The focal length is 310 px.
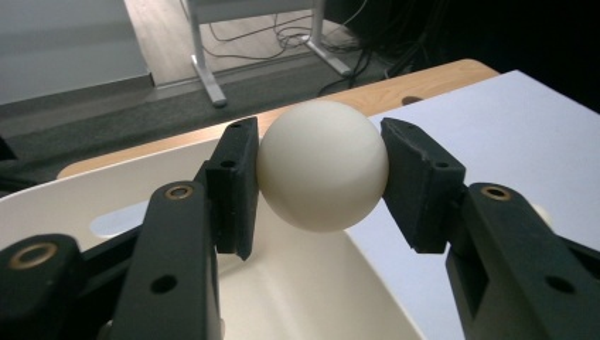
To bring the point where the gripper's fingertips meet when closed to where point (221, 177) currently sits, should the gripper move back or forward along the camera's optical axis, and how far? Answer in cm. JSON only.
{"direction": "back", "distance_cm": 2.8}

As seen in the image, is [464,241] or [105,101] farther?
[105,101]

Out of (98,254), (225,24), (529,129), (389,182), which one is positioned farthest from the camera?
(225,24)

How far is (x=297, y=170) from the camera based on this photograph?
99mm

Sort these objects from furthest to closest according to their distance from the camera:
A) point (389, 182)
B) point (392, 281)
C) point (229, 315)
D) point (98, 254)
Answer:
point (392, 281), point (229, 315), point (389, 182), point (98, 254)

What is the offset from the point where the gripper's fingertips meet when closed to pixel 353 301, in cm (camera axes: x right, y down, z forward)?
(2.6, 8.0, 6.9)

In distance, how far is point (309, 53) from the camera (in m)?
2.093

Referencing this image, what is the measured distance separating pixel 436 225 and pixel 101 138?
1.634m

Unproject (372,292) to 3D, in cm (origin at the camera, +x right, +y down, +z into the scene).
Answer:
(3.6, 6.1, 15.2)

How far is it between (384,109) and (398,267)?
306 mm

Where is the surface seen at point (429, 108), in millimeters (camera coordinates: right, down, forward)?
(213, -101, 502)

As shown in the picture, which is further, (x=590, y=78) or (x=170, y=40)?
(x=170, y=40)

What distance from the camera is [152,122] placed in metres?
1.496

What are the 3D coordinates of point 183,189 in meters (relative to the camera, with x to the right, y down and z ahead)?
(-0.029, 0.005, 0.077)

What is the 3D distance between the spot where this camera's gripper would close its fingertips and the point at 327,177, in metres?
0.013

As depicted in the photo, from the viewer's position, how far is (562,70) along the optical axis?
114.6cm

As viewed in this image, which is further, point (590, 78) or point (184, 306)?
point (590, 78)

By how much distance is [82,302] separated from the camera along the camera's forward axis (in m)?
0.060

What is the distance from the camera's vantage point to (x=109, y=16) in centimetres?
144.5

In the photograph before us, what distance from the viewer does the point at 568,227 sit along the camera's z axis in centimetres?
35.6

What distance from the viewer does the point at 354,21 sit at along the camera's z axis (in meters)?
2.015

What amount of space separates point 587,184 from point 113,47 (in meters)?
1.853

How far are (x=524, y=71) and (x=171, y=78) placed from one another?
5.812 feet

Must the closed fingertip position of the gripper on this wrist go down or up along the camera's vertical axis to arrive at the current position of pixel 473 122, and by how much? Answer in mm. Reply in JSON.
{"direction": "up", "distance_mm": 70}

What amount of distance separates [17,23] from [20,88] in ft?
1.024

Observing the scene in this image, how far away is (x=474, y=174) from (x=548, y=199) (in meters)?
0.090

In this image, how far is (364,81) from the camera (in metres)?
1.891
